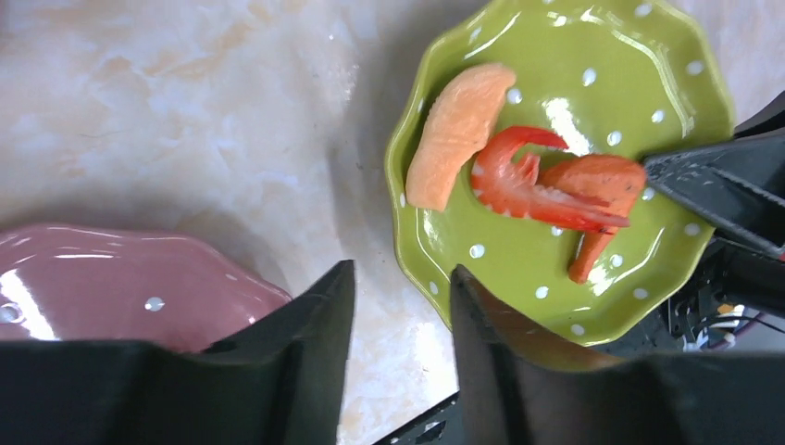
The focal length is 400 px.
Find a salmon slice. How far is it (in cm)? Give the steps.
Location: (469, 101)
Endpoints: (420, 207), (487, 64)
Apparent span = sqrt((487 - 420)^2 + (207 - 64)^2) = 158 px
Physical span: about 7.4 cm
Distance from the camera = focal length * physical span / apparent span = 400 * 7.4 / 158 = 18.7 cm
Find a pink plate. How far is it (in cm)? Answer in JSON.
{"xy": [96, 283], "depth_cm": 16.5}
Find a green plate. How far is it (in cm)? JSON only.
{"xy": [619, 85], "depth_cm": 20.8}
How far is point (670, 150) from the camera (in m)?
0.22
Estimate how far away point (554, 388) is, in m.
0.05
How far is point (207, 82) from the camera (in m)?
0.18
